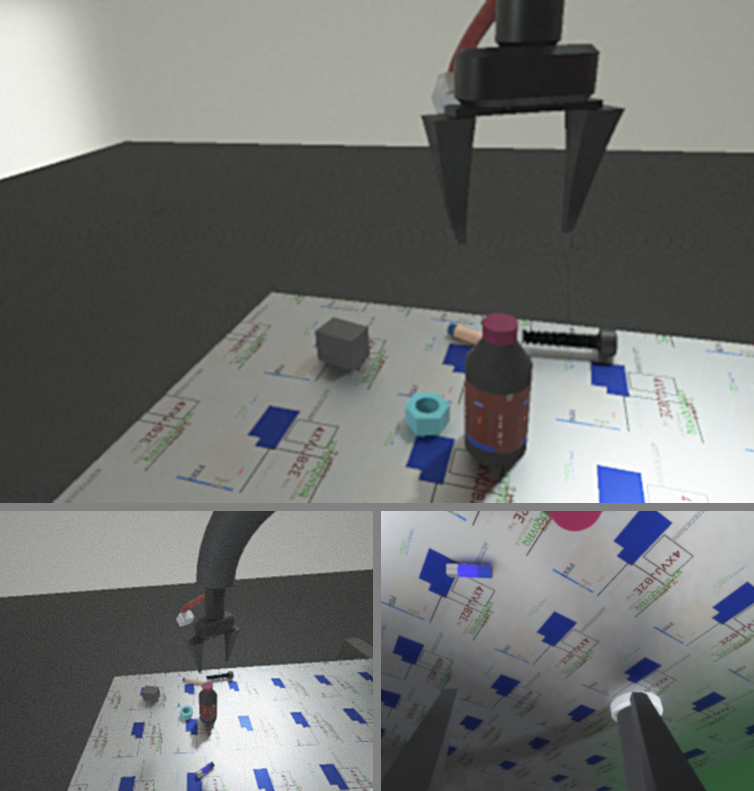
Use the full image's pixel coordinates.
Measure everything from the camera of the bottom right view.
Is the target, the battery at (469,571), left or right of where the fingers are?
left
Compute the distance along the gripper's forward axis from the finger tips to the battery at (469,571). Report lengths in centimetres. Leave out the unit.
21.7
